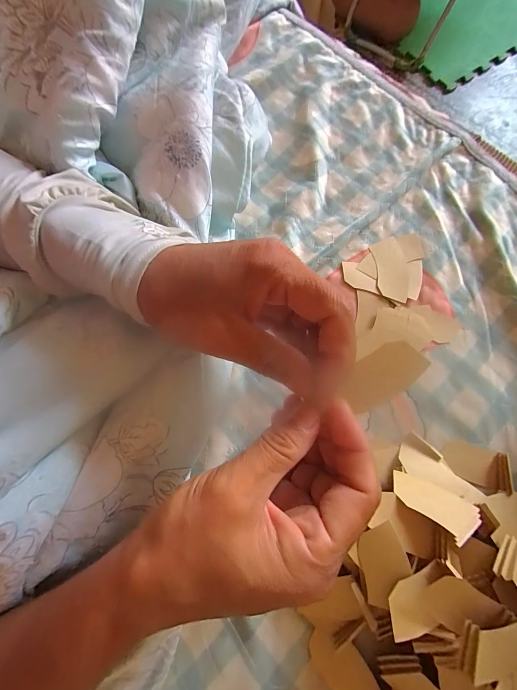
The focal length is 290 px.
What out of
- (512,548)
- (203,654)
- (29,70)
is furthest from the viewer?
(29,70)

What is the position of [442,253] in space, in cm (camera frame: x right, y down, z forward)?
(15.9, -7.9, 25.3)

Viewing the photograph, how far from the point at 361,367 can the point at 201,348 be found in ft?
0.270

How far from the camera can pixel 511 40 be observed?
78.7cm

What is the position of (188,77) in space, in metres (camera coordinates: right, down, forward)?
(-0.051, -0.198, 0.216)

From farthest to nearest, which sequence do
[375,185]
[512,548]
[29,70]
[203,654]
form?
1. [375,185]
2. [29,70]
3. [203,654]
4. [512,548]

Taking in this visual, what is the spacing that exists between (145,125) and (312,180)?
0.479 feet

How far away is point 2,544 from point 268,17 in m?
0.508

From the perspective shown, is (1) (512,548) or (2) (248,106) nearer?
(1) (512,548)

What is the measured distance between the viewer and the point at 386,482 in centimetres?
19.6

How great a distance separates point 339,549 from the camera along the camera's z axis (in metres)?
0.118

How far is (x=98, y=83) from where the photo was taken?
195 mm

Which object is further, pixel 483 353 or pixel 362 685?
pixel 483 353

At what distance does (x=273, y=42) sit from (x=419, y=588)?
0.488 metres

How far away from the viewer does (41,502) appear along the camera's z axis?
157 millimetres

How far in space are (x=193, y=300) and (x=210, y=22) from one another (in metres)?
0.263

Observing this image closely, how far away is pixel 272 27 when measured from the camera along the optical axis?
1.045 ft

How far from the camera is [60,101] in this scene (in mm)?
192

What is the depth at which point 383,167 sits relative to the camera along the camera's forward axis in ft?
0.928

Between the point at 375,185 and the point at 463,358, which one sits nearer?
the point at 463,358

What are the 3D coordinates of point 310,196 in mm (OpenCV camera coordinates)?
(48, -136, 268)

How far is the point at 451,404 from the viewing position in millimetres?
223

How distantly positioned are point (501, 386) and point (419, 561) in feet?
0.470
